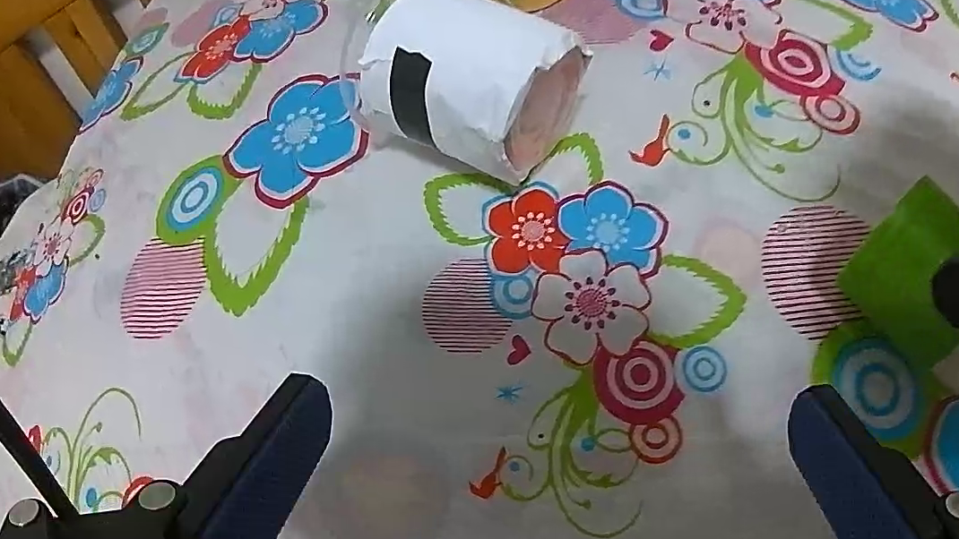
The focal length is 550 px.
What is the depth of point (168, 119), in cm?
28.8
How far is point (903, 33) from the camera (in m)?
0.276
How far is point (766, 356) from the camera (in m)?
0.174
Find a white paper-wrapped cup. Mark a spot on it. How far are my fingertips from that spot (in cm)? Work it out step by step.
Where the fingertips would meet: pixel (554, 365), depth ~ 13.1 cm
White paper-wrapped cup: pixel (458, 72), depth ~ 18.2 cm
Ahead = object depth - fingertip depth = 18.2 - 13.1 = 5.1 cm
Right of the fingertips ~ -3.3 cm
Down from the fingertips ~ -8.6 cm
Distance = sqrt(ahead**2 + right**2 + down**2) = sqrt(5.1**2 + (-3.3)**2 + (-8.6)**2) = 10.5 cm
